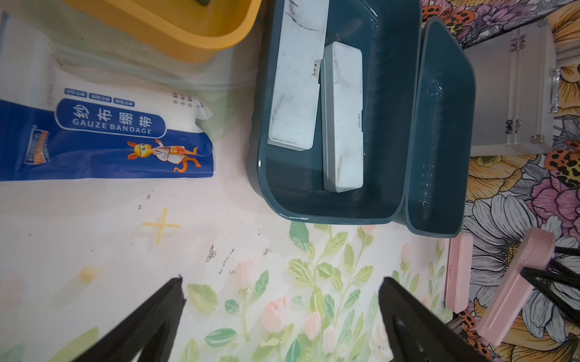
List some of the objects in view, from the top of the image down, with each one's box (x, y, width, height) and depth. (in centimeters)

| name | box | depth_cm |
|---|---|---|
| dark blue plastic bin | [246, 0, 176, 224] | 35.4 |
| white rectangular box | [268, 0, 61, 151] | 24.3 |
| blue gauze bandage package | [0, 13, 214, 168] | 13.8 |
| dark blue plastic bin | [397, 17, 78, 220] | 48.6 |
| white rectangular box | [321, 42, 42, 150] | 28.0 |

